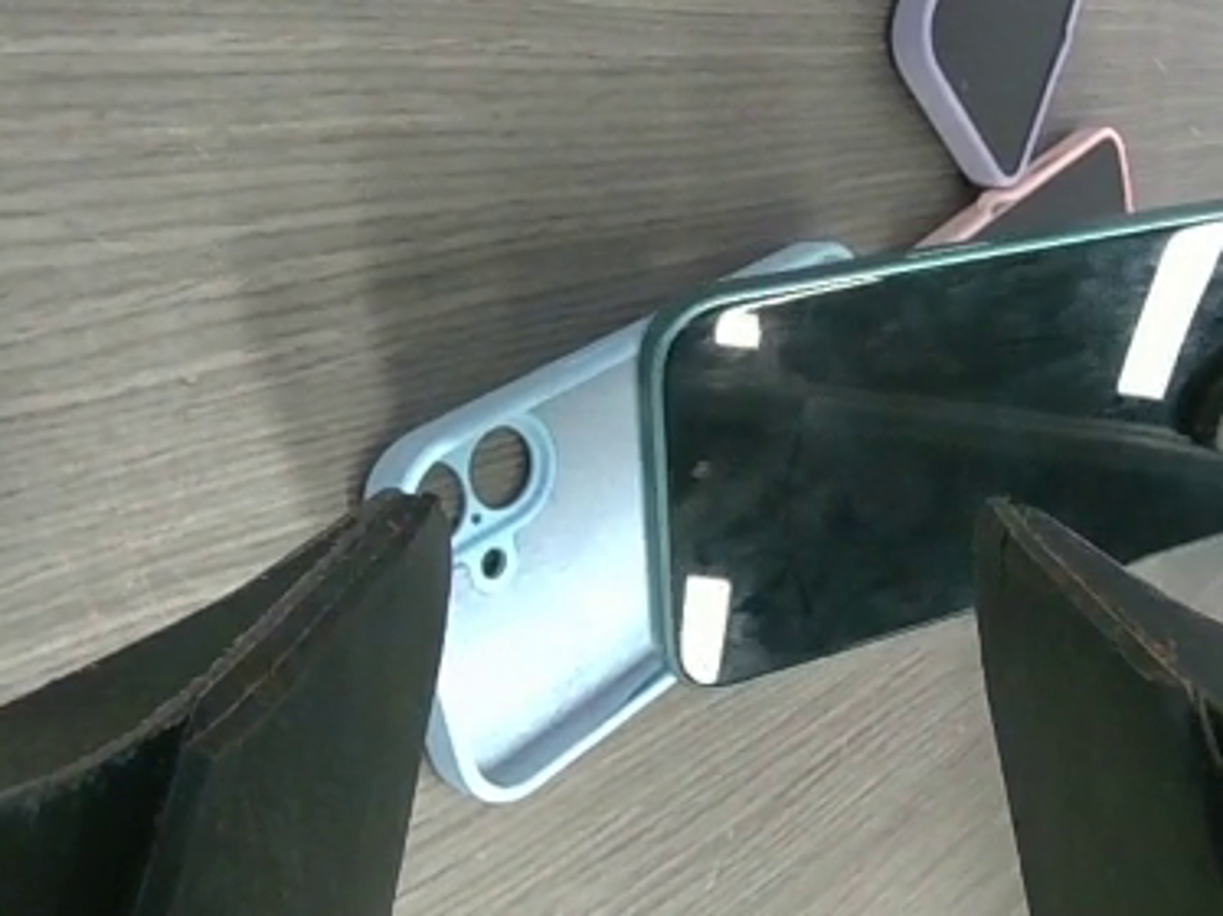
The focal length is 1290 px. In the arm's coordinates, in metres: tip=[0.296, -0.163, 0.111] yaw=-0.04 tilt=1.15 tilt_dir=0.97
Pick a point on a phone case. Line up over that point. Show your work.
Phone case: at (554, 665)
Where the gripper would land: (249, 476)
Offset right in the image: about 0.069 m
Offset up in the image: about -0.043 m
Image right, in the arm's axes = (cos(yaw), sin(yaw)) = (cos(-0.04), sin(-0.04)) = (0.999, -0.040)
Image up, in the arm's axes = (-sin(yaw), cos(yaw)) = (0.040, 0.999)
Move = offset right * image right + offset up * image up = 0.069 * (0.999, -0.040) + (-0.043) * (0.040, 0.999) = (0.067, -0.046) m
Target = tip + move = (0.296, -0.163) + (0.067, -0.046) = (0.363, -0.209) m
Length of the move = sqrt(0.067^2 + (-0.046)^2) = 0.081 m
Lined up before moving (within 0.02 m)? 0.081 >= 0.02, so no
